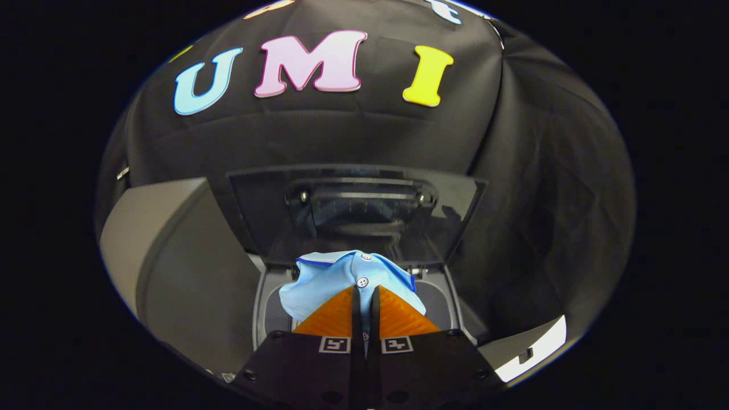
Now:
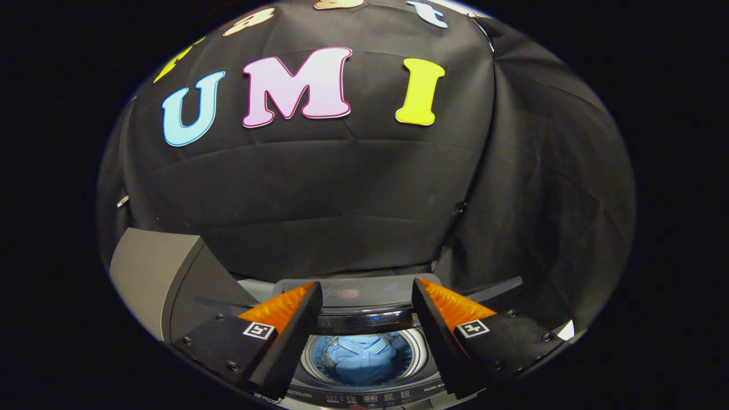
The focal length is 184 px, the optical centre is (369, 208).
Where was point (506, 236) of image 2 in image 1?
[501, 220]
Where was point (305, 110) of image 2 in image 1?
[317, 83]
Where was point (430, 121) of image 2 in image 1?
[436, 102]
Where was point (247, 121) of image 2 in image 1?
[259, 90]
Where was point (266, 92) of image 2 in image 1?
[281, 66]
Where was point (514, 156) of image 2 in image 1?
[514, 143]
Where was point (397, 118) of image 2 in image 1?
[404, 97]
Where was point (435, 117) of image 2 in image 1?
[441, 99]
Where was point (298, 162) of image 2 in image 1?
[304, 131]
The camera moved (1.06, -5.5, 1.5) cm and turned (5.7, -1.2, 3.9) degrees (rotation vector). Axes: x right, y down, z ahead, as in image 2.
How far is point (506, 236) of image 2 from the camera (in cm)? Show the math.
Match in image 1: (501, 220)
Lens distortion: too large to triangulate
Estimated depth: about 59.7 cm
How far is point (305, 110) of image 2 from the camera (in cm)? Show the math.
Match in image 1: (317, 83)
Lens distortion: too large to triangulate
Estimated depth: about 46.2 cm
